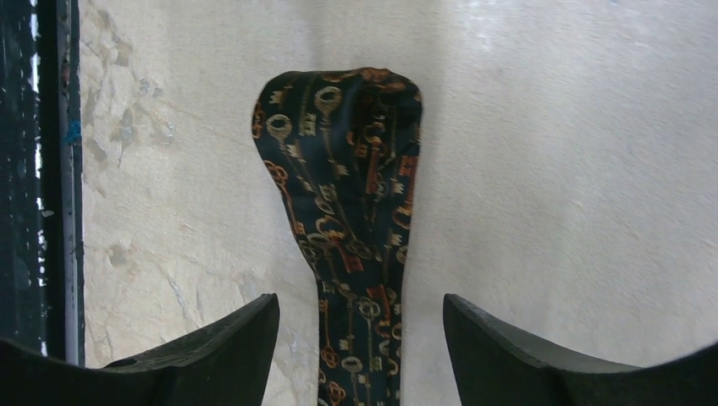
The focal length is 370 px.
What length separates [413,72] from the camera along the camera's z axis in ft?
0.496

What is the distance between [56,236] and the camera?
0.684ft

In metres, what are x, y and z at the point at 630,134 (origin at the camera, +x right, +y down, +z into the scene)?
(0.100, -0.028, 0.138)

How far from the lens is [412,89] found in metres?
0.133

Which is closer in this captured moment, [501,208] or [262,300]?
[262,300]

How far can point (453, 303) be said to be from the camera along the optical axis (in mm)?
126

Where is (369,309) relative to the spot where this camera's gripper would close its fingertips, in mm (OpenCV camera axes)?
(4, 8, 12)

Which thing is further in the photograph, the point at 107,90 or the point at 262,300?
the point at 107,90

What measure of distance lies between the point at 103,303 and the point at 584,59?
0.874 ft

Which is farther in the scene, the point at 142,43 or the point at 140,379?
the point at 142,43

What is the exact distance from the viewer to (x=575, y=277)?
0.150 m

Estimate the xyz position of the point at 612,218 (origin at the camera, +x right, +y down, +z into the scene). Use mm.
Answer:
(97, 4, 143)

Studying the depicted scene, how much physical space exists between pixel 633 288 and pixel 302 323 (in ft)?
0.476

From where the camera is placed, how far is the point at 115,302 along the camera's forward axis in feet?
0.674

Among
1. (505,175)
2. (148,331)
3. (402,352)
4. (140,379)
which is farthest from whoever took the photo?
(148,331)

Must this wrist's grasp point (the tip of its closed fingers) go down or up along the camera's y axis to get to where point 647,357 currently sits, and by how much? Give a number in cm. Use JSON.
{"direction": "down", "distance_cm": 2.5}

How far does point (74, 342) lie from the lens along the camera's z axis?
218 millimetres

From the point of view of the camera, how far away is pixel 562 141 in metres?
0.143

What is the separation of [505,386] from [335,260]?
7.9 centimetres

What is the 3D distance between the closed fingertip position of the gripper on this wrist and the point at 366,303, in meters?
0.013

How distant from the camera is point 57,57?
0.618 feet

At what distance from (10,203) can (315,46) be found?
19.6 cm

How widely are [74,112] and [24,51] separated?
0.115 ft

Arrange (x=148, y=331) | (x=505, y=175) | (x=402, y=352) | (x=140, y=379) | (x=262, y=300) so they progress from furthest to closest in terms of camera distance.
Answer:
(x=148, y=331), (x=402, y=352), (x=505, y=175), (x=262, y=300), (x=140, y=379)

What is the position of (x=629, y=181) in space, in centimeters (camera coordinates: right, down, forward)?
(10.2, -1.0, 14.0)

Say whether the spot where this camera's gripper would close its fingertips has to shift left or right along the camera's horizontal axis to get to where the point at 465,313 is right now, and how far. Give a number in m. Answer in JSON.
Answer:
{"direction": "right", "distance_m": 0.033}

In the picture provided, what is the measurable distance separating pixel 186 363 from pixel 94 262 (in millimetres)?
177
